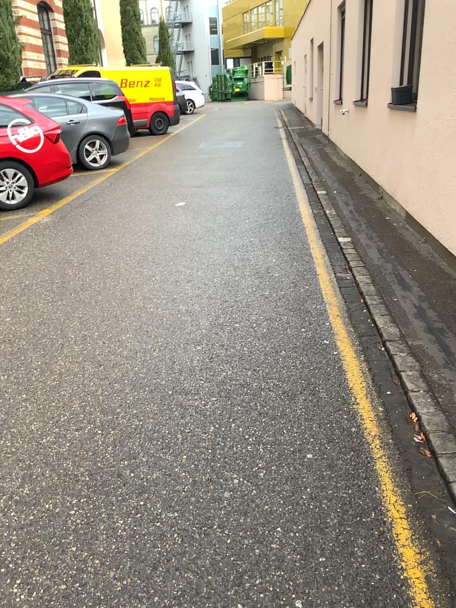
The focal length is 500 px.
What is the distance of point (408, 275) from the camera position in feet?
12.8

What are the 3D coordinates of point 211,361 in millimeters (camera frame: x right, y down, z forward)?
(-91, 371, 2939)

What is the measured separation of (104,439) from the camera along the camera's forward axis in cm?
231

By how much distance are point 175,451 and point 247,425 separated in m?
0.37

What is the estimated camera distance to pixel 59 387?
8.91ft

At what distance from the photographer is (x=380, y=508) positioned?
6.27ft

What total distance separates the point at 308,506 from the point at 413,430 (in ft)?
2.30

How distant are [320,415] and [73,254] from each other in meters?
3.12

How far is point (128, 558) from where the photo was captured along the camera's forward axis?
5.70 ft

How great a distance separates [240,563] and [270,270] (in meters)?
2.80

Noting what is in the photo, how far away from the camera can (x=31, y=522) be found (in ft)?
6.16

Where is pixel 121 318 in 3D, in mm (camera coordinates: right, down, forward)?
(-729, 144, 3475)

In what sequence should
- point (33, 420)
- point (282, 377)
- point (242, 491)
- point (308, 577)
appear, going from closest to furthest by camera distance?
point (308, 577), point (242, 491), point (33, 420), point (282, 377)

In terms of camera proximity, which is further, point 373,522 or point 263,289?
point 263,289

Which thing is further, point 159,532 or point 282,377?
point 282,377

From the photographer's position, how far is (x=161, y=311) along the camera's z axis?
3.56m

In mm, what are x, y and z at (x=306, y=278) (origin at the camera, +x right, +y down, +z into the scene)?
(651, -160, 4141)

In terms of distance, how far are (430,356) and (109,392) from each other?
5.78 ft

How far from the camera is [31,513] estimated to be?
1919 mm

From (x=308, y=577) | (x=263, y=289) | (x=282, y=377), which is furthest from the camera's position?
(x=263, y=289)

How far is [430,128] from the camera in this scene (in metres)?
4.39

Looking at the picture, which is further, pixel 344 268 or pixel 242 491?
pixel 344 268

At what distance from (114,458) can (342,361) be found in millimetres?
1399
